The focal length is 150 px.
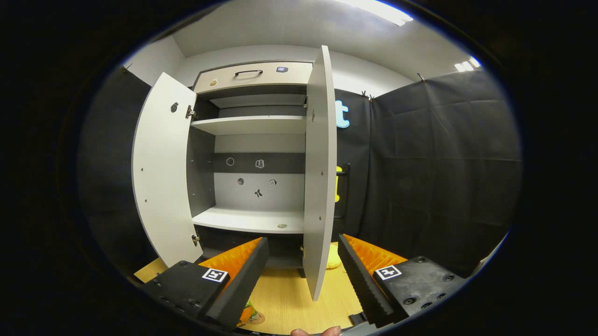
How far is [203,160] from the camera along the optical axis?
2.013 feet

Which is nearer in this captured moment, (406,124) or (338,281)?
(338,281)

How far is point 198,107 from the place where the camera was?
48.6 cm

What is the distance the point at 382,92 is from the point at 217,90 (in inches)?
69.07

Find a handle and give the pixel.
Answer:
[249,72]

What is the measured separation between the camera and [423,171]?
728mm

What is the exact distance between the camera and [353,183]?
1.237 m

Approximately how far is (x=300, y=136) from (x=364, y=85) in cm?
125.4

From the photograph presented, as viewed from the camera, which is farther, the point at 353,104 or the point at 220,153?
the point at 353,104

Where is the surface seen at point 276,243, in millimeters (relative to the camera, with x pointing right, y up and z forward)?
(-123, -436, 714)

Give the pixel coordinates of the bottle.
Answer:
[245,313]

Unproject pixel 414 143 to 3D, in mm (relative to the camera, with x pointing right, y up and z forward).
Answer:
(797, 224, 807)

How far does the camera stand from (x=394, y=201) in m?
0.954

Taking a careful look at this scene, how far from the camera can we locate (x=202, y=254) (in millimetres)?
487

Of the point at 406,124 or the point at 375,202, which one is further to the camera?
the point at 375,202

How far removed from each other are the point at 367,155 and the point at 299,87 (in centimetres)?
98.7

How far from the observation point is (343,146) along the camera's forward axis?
1204 mm

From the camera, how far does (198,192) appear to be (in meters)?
0.569

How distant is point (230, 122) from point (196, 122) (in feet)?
0.489
